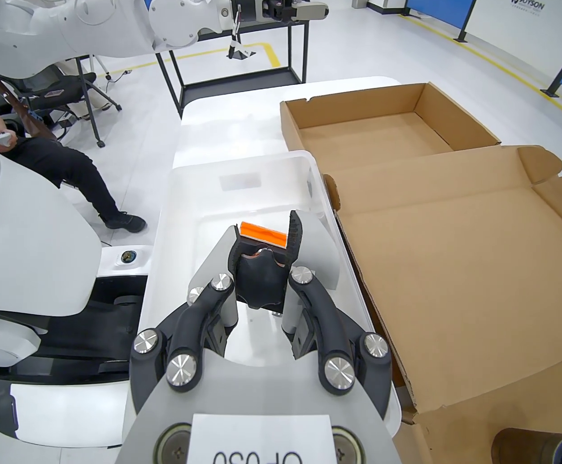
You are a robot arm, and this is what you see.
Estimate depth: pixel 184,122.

about 49.4 centimeters

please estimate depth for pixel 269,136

about 44.9 centimeters

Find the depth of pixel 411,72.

about 187.5 centimeters

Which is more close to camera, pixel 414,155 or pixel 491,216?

pixel 491,216

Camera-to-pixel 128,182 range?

about 131.9 centimeters

